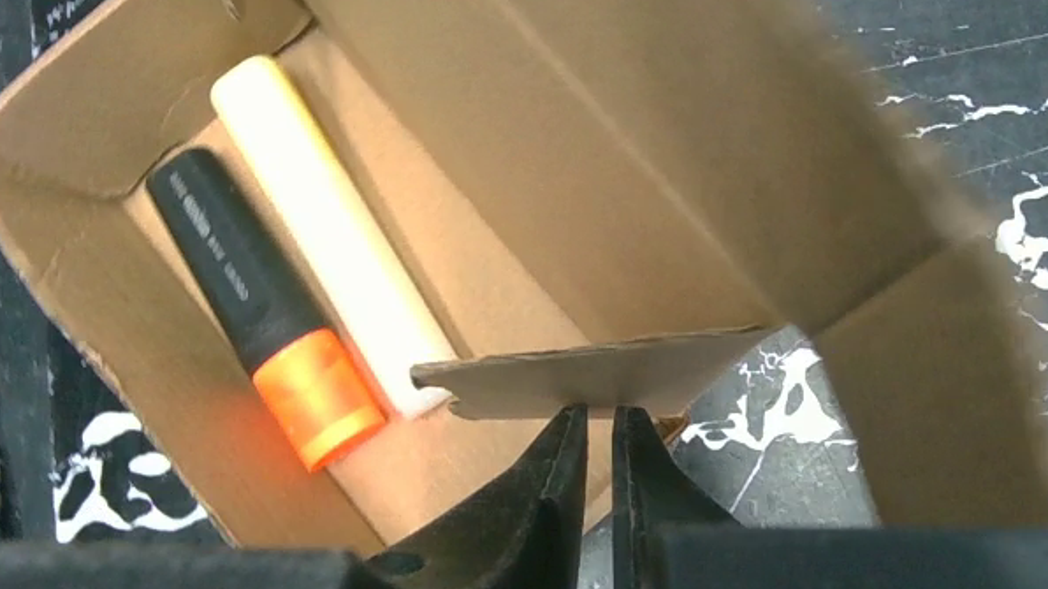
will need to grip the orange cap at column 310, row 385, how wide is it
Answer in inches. Around 1.1 in
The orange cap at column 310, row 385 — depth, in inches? Around 8.7 in
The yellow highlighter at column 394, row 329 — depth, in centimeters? Around 21.9 cm
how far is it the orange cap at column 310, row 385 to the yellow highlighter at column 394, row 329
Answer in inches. Around 1.2 in
